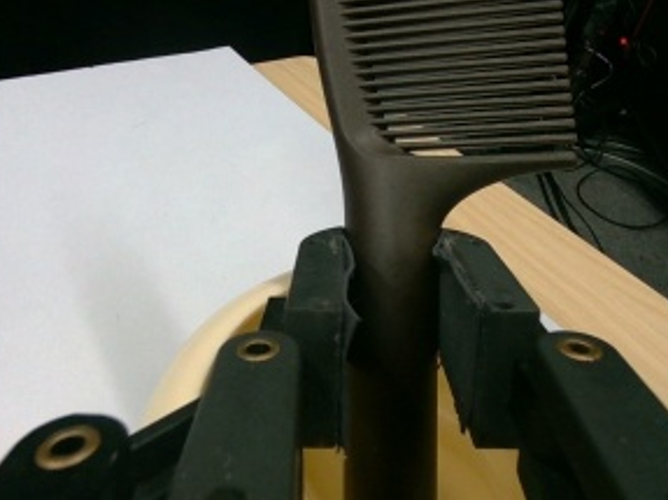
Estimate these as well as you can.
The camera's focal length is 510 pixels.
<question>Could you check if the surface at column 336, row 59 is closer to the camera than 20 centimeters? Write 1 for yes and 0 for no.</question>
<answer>1</answer>
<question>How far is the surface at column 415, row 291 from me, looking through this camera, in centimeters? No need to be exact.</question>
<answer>10 centimeters</answer>
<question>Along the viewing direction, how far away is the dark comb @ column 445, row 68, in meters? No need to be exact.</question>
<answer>0.10 meters</answer>
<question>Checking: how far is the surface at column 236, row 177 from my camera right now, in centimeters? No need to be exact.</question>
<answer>31 centimeters</answer>
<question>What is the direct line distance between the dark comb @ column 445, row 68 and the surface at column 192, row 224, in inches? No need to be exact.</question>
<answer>8 inches</answer>
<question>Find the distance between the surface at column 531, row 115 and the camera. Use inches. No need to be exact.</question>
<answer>4 inches</answer>
